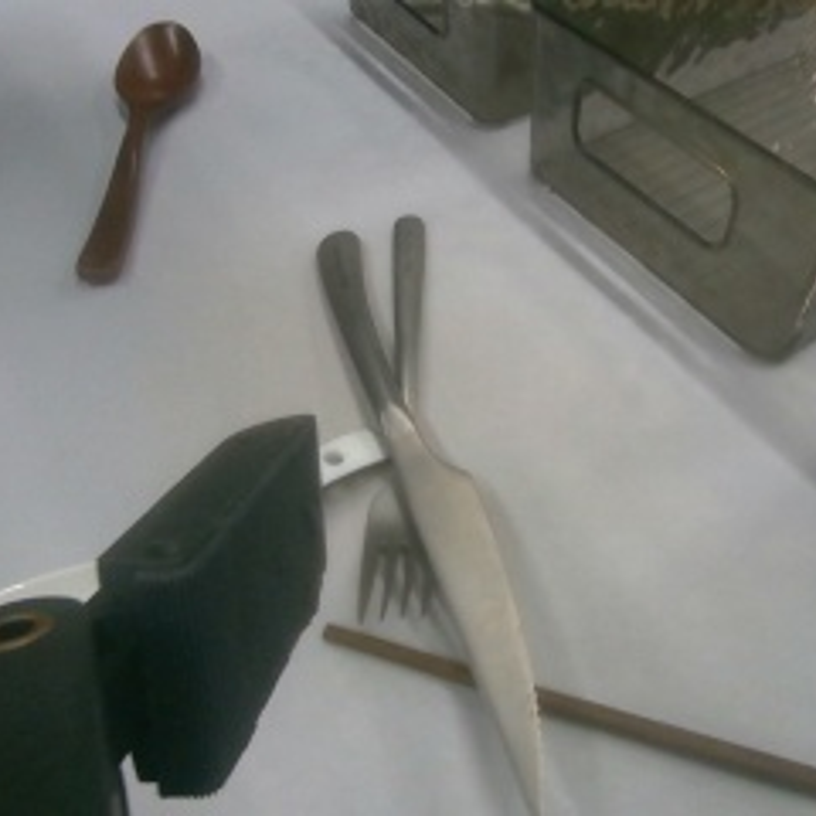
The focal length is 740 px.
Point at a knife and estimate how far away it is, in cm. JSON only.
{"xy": [447, 511], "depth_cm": 21.7}
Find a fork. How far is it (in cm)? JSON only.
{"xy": [396, 566], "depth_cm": 21.8}
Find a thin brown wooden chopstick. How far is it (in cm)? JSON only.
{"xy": [746, 759], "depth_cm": 19.0}
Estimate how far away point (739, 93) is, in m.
0.39
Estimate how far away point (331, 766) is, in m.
0.19
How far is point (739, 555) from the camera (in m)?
0.23
